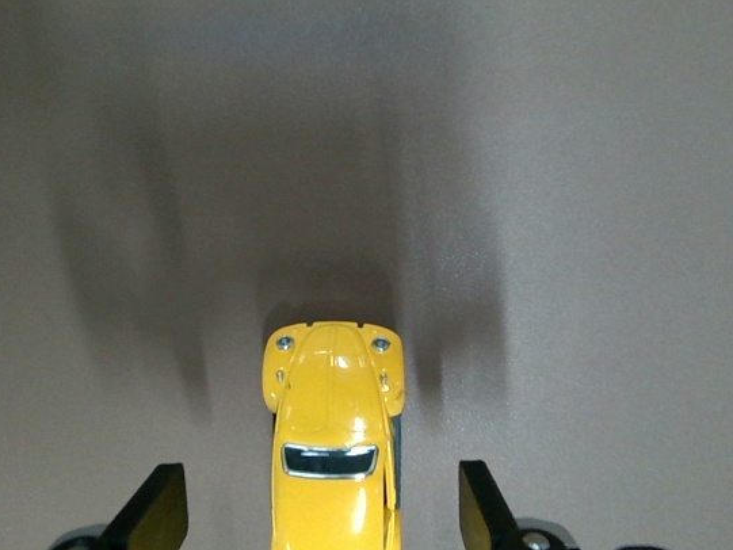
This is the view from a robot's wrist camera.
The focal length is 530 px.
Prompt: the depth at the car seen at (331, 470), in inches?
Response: 5.7 in

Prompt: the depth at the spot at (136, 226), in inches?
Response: 7.1 in

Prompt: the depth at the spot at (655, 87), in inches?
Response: 6.6 in

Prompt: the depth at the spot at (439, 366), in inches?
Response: 7.3 in

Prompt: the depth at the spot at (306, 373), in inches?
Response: 5.9 in

